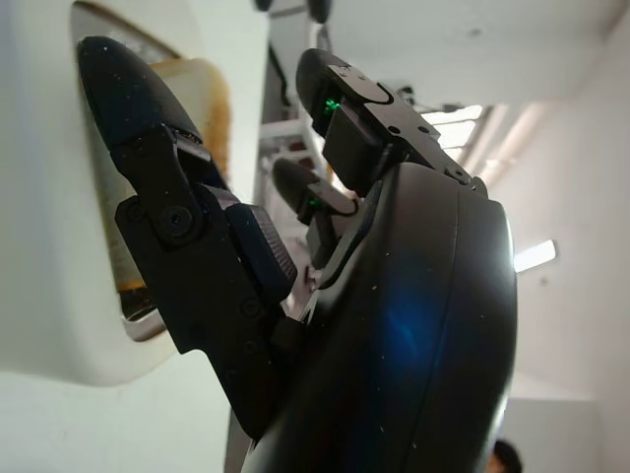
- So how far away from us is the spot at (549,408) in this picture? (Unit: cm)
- 222.3cm
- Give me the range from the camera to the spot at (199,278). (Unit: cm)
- 7.0cm
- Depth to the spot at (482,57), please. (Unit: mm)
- 2353mm
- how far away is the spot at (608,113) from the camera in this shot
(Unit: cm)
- 204.3cm
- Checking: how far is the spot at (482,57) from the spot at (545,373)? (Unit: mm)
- 2695mm
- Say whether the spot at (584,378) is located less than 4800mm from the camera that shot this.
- yes
